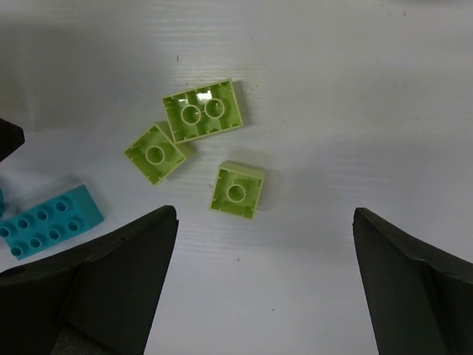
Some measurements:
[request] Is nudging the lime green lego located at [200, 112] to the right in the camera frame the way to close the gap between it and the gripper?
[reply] Yes.
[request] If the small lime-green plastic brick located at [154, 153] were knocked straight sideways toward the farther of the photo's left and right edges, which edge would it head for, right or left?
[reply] Right.
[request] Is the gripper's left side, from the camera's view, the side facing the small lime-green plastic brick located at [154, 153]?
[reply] Yes.
